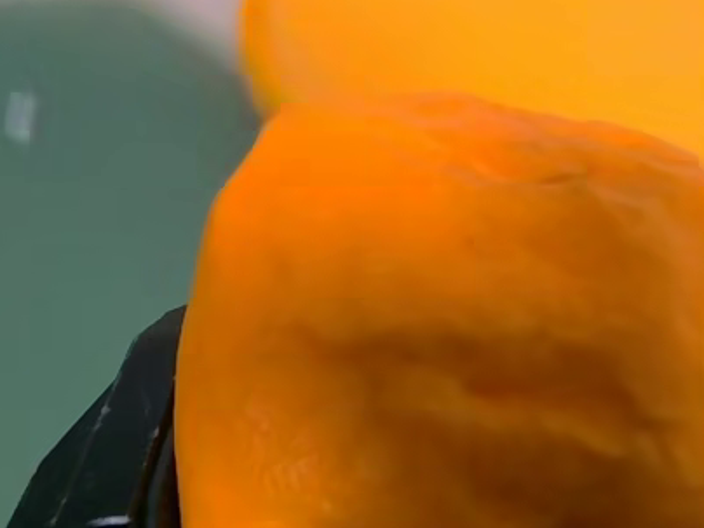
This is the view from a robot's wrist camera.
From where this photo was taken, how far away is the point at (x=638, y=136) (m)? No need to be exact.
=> 0.07 meters
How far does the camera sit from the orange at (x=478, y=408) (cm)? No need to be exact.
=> 5 centimeters
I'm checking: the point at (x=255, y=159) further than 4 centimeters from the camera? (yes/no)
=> yes
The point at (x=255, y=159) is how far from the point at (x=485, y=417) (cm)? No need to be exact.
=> 3 centimeters
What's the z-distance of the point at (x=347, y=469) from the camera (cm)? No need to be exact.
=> 5 centimeters
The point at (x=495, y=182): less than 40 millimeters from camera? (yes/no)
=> no
